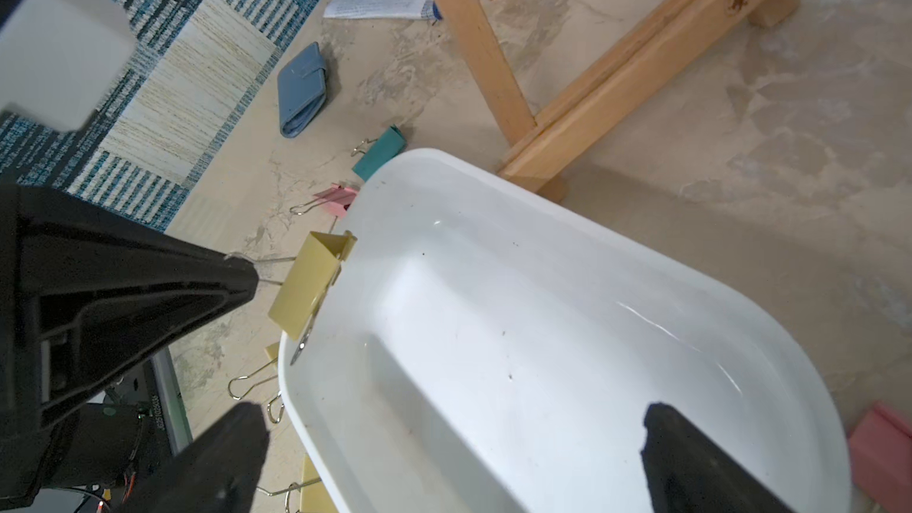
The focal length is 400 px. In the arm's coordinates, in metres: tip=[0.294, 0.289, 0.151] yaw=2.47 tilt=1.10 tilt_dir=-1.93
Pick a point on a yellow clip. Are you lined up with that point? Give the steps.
Yellow clip: at (327, 249)
Where the gripper would land if it went straight down: (595, 450)
Error right in the image ≈ -0.074 m
Error up in the image ≈ 0.069 m
Image right, in the arm's axes = (cos(yaw), sin(yaw)) = (cos(2.47), sin(2.47)) = (-0.783, 0.622)
Image up, in the arm's axes = (-sin(yaw), cos(yaw)) = (-0.622, -0.783)
Move = error right × image right + error up × image up = -0.074 × (-0.783, 0.622) + 0.069 × (-0.622, -0.783) = (0.015, -0.100) m
New position = tip + move = (0.294, 0.289) + (0.015, -0.100) = (0.309, 0.189) m
Distance to move = √(0.015² + (-0.100)²) = 0.101 m
Lined up (within 0.02 m)? 0.101 ≥ 0.02, so no
